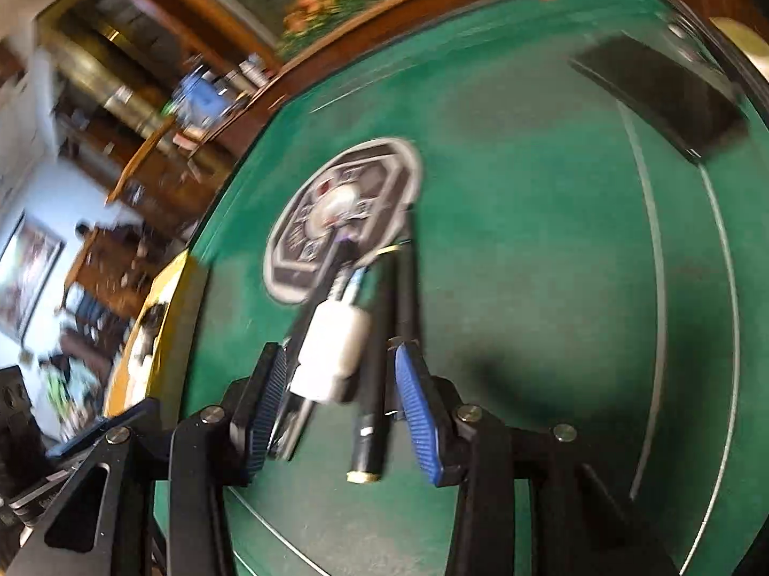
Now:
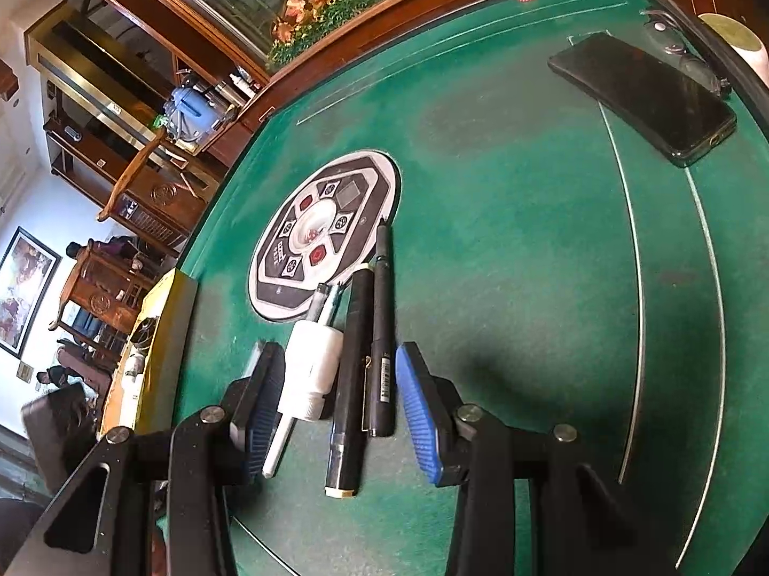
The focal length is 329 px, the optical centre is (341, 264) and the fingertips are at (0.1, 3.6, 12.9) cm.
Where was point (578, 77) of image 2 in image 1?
[597, 74]
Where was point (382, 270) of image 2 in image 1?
[407, 253]
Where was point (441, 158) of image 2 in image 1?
[462, 147]
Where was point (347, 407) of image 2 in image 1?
[371, 390]
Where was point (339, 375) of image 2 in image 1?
[364, 356]
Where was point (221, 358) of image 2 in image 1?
[235, 342]
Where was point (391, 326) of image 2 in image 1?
[415, 309]
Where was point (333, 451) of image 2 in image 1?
[357, 434]
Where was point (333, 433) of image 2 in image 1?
[357, 416]
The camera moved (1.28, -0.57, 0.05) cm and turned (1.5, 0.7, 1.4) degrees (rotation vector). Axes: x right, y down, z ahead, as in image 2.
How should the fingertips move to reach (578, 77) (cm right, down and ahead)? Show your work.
Match in image 1: (597, 74)
Lens distortion: too large to triangulate
Depth: about 16.8 cm
Right of the camera: about 17.8 cm
Down from the camera: about -14.1 cm
From the fingertips = (right, down, depth) - fingertips = (17.8, -14.1, 16.8) - (0.1, 3.6, 12.9) = (17.7, -17.7, 3.9) cm
Would closing now pinch that exact spot? no
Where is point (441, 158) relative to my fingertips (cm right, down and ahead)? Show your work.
Match in image 1: (462, 147)
Lens distortion: too large to triangulate
Depth: about 24.3 cm
Right of the camera: about 7.9 cm
Down from the camera: about -8.5 cm
From the fingertips = (right, down, depth) - fingertips = (7.9, -8.5, 24.3) - (0.1, 3.6, 12.9) = (7.8, -12.1, 11.4) cm
Would closing now pinch that exact spot? no
